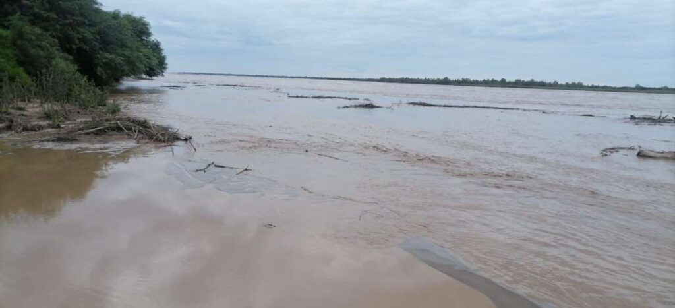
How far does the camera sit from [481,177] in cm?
827

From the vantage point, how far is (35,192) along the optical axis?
560 centimetres

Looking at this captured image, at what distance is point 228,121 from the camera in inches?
634

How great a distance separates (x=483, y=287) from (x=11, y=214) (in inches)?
196

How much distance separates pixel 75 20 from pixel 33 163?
877 inches

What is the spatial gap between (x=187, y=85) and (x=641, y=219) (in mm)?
54324

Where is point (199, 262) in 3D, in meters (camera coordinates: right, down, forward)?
(-1.23, 0.96, 3.81)

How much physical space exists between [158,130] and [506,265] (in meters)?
9.03

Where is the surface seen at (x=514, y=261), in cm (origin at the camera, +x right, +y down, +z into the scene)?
(177, 107, 429)

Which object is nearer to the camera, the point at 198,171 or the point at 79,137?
the point at 198,171

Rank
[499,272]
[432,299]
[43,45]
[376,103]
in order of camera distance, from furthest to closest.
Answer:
1. [376,103]
2. [43,45]
3. [499,272]
4. [432,299]

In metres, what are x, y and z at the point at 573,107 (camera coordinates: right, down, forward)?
(18.53, -3.63, 33.69)

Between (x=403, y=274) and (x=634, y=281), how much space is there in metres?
2.17

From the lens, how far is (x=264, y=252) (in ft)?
13.5

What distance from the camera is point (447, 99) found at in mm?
41219

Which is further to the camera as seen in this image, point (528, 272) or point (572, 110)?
point (572, 110)

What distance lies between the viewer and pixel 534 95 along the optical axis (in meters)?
57.8

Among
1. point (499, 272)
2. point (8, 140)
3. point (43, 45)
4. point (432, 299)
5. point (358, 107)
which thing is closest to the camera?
point (432, 299)

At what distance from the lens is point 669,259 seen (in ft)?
15.0

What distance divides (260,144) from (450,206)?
6.18m

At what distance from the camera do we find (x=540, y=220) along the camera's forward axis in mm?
5699

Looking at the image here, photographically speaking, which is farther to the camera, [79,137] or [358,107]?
[358,107]

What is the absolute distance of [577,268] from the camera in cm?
418
